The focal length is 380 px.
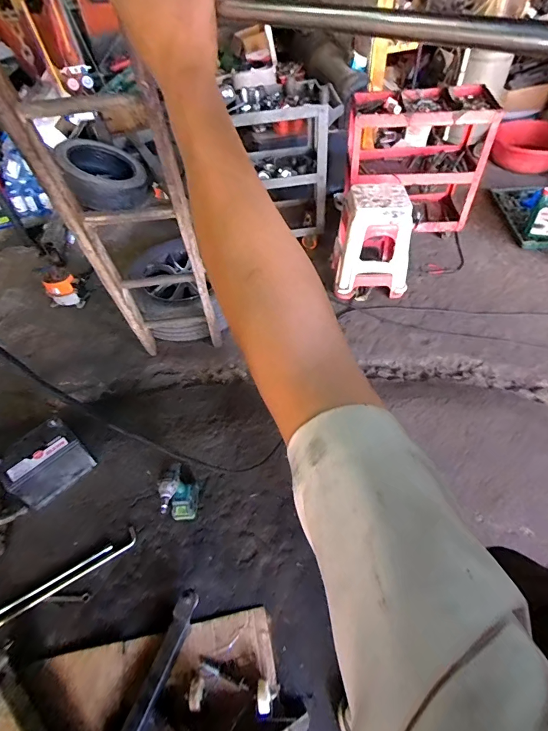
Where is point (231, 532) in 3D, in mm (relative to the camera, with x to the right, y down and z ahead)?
(-163, 645, 1461)

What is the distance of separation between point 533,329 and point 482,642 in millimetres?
2428

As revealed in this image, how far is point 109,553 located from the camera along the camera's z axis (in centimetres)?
146.4

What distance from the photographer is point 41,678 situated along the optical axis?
102.0 cm

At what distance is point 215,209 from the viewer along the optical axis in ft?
0.78

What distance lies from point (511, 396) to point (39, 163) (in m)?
2.04

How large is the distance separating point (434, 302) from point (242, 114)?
152.0 cm

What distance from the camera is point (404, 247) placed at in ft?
7.01

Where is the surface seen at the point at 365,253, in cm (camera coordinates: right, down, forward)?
(61.4, -75.7, 254.9)

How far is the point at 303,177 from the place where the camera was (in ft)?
7.44

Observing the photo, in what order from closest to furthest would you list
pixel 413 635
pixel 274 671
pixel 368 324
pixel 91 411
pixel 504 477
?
pixel 413 635
pixel 274 671
pixel 504 477
pixel 91 411
pixel 368 324

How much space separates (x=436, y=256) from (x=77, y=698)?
2.76 m

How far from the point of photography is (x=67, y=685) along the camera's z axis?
3.296 feet

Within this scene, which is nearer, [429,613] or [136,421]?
[429,613]

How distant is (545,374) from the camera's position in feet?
6.25

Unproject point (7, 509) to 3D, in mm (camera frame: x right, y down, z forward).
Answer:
(-1094, 591, 1551)

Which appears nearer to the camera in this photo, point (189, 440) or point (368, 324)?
point (189, 440)

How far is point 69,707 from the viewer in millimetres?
922

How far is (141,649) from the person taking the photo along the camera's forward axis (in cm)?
120.7

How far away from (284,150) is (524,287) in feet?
5.89

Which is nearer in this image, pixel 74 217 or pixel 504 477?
pixel 74 217

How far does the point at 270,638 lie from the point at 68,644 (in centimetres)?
63.5

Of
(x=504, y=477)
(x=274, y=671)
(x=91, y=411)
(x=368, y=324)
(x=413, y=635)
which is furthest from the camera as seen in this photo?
(x=368, y=324)
